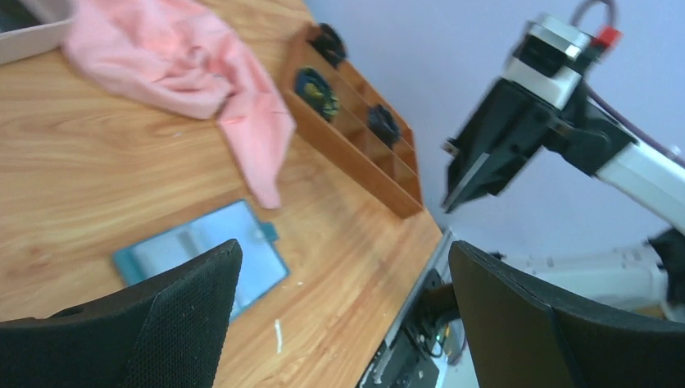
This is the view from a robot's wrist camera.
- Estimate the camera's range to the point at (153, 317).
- 3.2 inches
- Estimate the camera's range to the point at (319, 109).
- 21.2 inches
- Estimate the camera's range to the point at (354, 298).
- 19.2 inches
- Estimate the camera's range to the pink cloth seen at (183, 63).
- 15.4 inches
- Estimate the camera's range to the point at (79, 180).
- 11.5 inches
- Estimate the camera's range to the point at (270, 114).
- 19.5 inches
